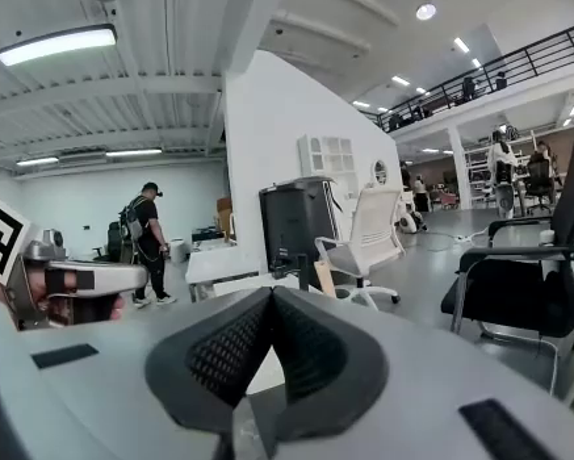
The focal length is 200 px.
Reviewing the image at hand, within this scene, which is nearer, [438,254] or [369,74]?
[438,254]

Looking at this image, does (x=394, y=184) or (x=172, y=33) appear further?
(x=394, y=184)

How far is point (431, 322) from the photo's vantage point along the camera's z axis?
3.658 feet

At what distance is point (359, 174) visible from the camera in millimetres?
3532

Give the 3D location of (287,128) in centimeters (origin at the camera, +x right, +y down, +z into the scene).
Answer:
(1.2, -159.1, 285.5)

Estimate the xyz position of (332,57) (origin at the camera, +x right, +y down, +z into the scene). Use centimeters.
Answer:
(174.1, -601.0, 536.6)

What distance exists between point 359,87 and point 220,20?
6890 millimetres

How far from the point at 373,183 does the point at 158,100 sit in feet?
13.427

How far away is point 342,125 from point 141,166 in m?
4.693

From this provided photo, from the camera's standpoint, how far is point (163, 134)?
10.609 ft

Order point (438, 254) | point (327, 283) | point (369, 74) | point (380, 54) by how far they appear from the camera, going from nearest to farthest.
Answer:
point (327, 283), point (438, 254), point (380, 54), point (369, 74)

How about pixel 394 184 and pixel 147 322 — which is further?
pixel 394 184

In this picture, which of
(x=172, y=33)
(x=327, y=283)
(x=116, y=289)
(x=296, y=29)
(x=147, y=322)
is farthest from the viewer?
(x=296, y=29)

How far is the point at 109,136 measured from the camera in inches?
109.23

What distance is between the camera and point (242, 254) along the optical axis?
154.1 centimetres

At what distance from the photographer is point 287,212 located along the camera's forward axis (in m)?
1.723

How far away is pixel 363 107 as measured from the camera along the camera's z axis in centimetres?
687.4

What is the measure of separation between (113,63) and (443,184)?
9180 mm

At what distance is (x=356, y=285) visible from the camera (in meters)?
1.544

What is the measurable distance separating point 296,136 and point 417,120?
5001 mm

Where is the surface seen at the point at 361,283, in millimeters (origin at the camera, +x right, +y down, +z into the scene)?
(575, 419, 1507)

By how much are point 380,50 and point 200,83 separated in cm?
660.2

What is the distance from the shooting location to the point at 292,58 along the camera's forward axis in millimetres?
5077
